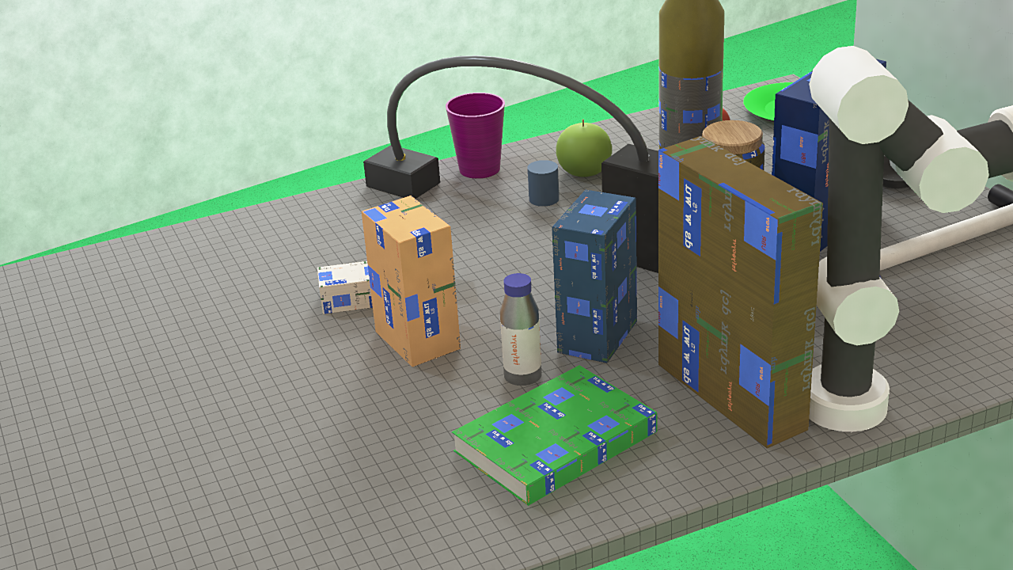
Can you tell me whether the box seen at (411,279) or the cup seen at (476,132) is the bigger object?
Answer:
box
Work out whether the book seen at (554,434) or the cup seen at (476,132) is the more distant one.
Answer:
cup
Wider than 0.4 feet? I mean the cup seen at (476,132).
Answer:
No
If I'm looking through this camera, how far away is the box seen at (411,279) (feet)? Round it. Digits only.
Answer:
5
